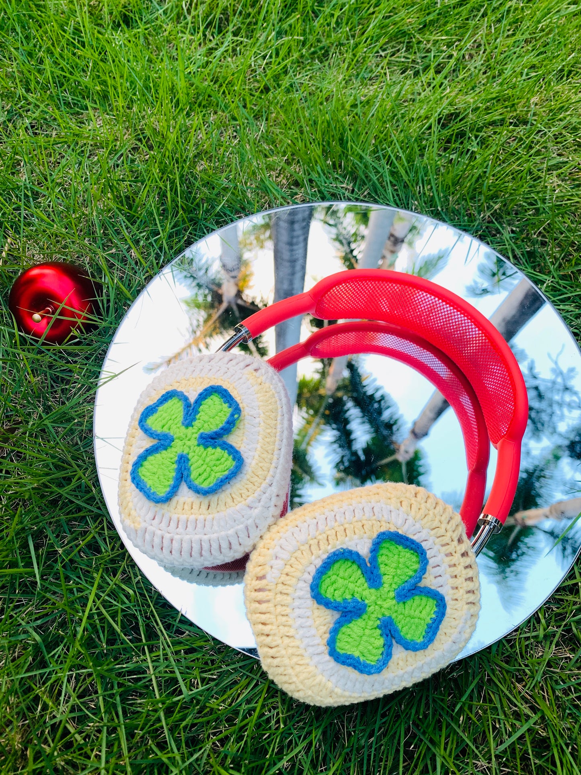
Prompt: I need the actual distance from the crocheted earcup cover @ (362, 593) to the red headphone headband @ (442, 334), not the on-screen one. Use a full sentence.
Response: The crocheted earcup cover @ (362, 593) and the red headphone headband @ (442, 334) are 0.173 m apart.

Prompt: Camera-to-crocheted earcup cover @ (362, 593) range? Use a full sentence.
Response: From the viewpoint of this photo, the crocheted earcup cover @ (362, 593) is 0.379 m away.

Prompt: How far into the scene is the red christmas ornament, counting from the camera? Use a full sentence.
Response: The estimated depth of the red christmas ornament from the camera is 0.515 m.

Prompt: Give me the depth of pixel (434, 595). Use a full sentence.
Response: Pixel (434, 595) sits 0.380 m from the camera.

Prompt: In this image, which is closer: the red headphone headband @ (442, 334) or pixel (81, 103)? Use a full sentence.
Response: From the camera's viewpoint, the closer of the red headphone headband @ (442, 334) and pixel (81, 103) is the red headphone headband @ (442, 334).

